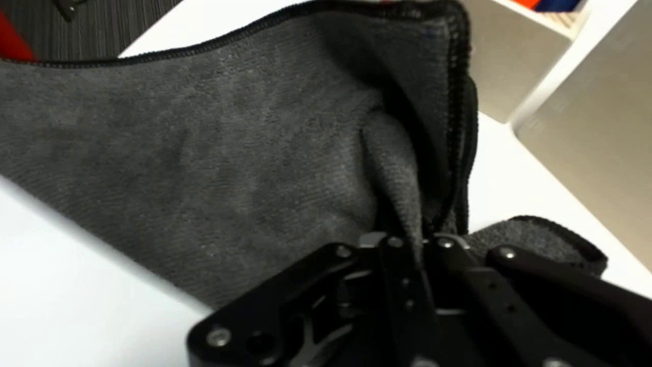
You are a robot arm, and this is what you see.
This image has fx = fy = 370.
Q1. What's the distance to the towel near (x=228, y=152) from the camera position (centimeters)? Number only.
A1. 17.8

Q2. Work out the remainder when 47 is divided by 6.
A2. 5

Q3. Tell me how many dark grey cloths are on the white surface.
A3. One cloth

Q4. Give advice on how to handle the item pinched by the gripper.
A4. Keep a firm grip on the fabric and lift it slowly so it doesn't slip or snag.

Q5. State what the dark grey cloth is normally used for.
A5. Wiping and drying surfaces

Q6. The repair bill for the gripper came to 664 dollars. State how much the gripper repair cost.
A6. The gripper repair cost 664 dollars.

